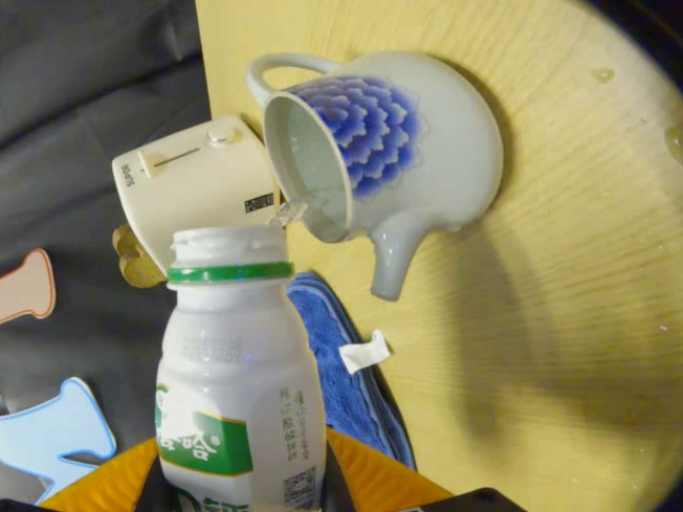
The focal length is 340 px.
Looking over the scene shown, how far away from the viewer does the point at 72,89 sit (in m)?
0.375

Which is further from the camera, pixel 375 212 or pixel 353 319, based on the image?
pixel 353 319

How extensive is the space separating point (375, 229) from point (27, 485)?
72.1cm

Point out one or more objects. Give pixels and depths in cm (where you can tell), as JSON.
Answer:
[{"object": "water bottle", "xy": [242, 412]}, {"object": "teapot", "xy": [394, 155], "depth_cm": 9.3}]

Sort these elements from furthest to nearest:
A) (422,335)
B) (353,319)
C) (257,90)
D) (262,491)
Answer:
(353,319), (422,335), (257,90), (262,491)

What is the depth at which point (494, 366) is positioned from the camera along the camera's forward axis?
16.7 centimetres

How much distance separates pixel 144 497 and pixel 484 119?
0.577 ft

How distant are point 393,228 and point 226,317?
0.199 ft

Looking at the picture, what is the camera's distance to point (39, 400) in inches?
13.08

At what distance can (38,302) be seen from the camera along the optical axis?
1.319 ft

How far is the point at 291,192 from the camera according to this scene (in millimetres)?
151

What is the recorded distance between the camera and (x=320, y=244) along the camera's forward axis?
1.113 feet

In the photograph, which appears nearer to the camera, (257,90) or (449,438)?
(257,90)

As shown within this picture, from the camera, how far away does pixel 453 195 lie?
0.107 m

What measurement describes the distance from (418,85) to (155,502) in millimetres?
172

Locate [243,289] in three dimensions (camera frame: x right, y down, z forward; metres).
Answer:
(-0.027, 0.010, 0.088)

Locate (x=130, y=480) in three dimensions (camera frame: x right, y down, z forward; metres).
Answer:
(-0.062, 0.084, 0.069)

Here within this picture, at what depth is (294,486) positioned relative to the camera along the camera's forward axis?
0.083 metres
